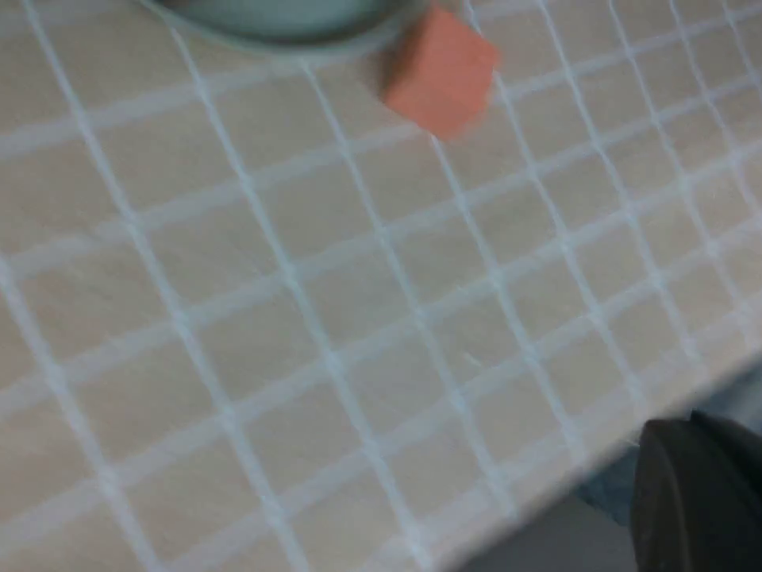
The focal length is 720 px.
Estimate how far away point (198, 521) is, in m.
0.269
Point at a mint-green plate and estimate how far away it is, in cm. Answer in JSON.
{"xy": [272, 26], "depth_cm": 30.5}
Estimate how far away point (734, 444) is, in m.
0.105
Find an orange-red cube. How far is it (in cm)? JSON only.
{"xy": [441, 78], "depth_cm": 30.2}
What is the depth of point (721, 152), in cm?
42.8
